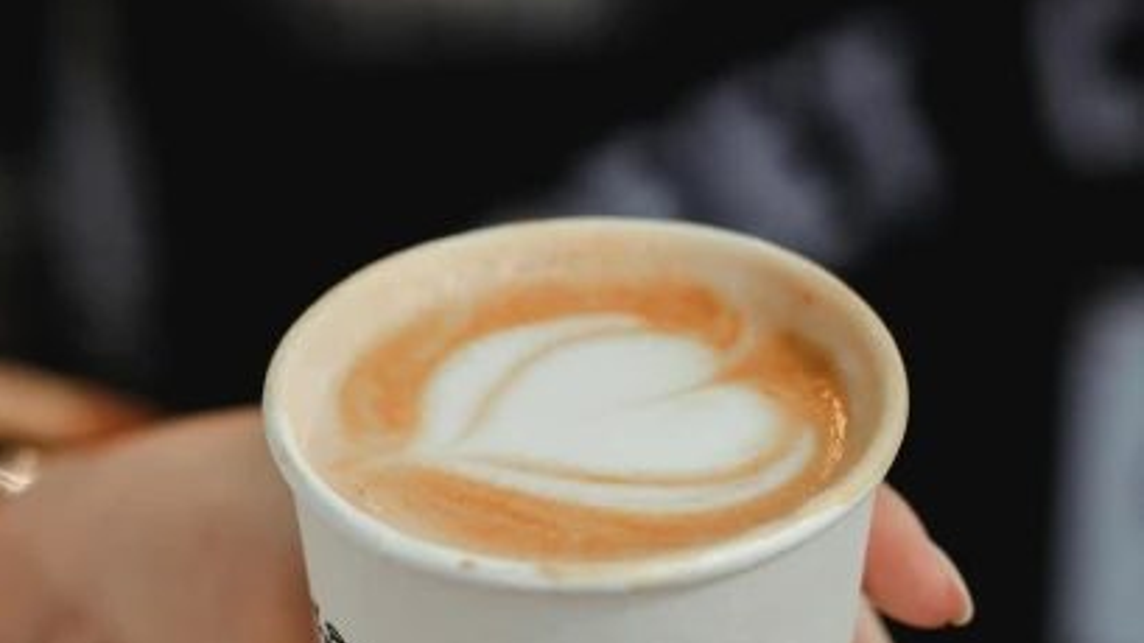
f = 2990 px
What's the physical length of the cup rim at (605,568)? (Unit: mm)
73
